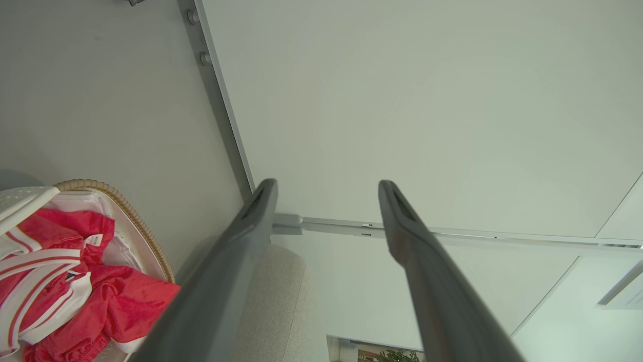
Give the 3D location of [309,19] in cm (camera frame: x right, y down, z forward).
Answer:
(-2.7, -38.1, 59.6)

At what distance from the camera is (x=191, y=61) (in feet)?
2.320

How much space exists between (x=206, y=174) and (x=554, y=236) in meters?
1.162

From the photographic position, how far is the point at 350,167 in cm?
80.5

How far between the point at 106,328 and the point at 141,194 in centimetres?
29.8

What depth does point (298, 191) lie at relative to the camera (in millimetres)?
898

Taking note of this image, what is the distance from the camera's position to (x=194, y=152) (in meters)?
0.723

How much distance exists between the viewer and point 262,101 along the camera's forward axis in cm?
72.8

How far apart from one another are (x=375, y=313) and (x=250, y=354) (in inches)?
37.36

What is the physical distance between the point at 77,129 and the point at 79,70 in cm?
10.5

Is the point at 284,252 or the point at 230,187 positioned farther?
the point at 230,187

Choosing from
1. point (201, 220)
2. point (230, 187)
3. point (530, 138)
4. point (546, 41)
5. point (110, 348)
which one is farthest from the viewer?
point (230, 187)

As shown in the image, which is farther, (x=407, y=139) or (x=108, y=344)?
(x=407, y=139)

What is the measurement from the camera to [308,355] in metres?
0.605

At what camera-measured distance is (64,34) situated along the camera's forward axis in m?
0.398

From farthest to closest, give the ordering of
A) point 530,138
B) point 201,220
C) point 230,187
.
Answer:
point 230,187
point 201,220
point 530,138

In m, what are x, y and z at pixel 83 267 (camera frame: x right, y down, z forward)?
(-0.332, 0.119, 0.325)

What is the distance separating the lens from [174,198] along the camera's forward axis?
2.128 ft

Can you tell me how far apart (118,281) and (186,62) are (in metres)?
0.582

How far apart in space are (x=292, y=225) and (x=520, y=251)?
2.746 feet

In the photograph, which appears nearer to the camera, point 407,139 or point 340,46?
point 340,46

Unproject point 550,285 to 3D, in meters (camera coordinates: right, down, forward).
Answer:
(0.898, 0.408, 0.907)

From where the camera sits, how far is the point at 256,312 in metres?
0.565
